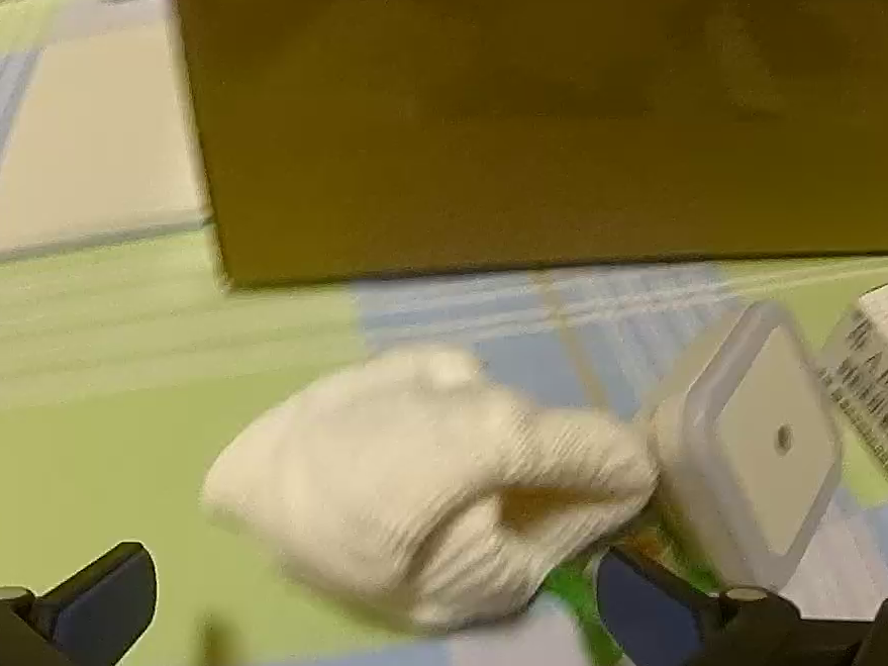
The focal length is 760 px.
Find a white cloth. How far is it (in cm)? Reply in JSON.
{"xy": [411, 487], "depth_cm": 15.6}
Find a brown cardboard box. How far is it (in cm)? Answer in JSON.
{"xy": [474, 26], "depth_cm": 18.3}
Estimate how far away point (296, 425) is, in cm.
19.5
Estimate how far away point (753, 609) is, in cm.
9.3
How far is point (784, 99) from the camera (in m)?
0.21
